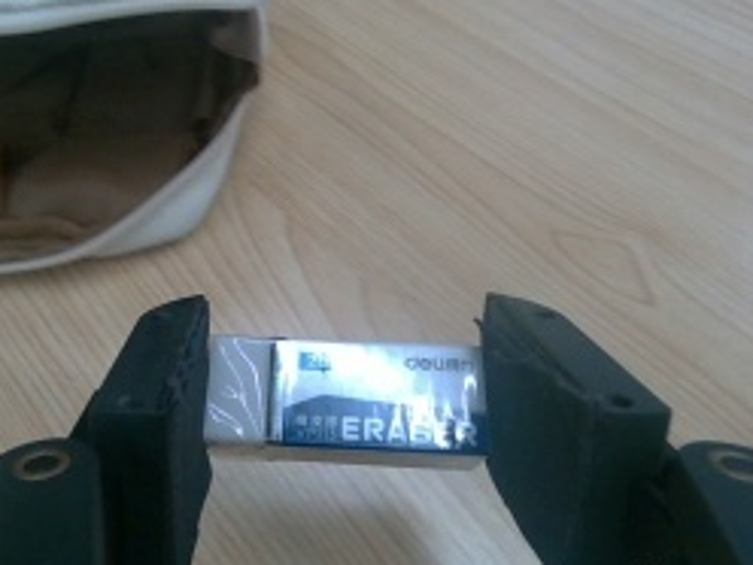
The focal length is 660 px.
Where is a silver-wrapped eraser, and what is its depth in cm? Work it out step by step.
Location: (314, 402)
Opposite edges: (345, 460), (349, 345)
Size in the image = √((349 - 345)² + (460 - 345)²) = 115 px
Actual size ≈ 1.5 cm
Depth = focal length · actual size / size in the image = 660 · 1.5 / 115 = 8.6 cm
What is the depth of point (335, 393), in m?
0.089
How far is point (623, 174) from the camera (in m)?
0.194
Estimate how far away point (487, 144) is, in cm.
20.1
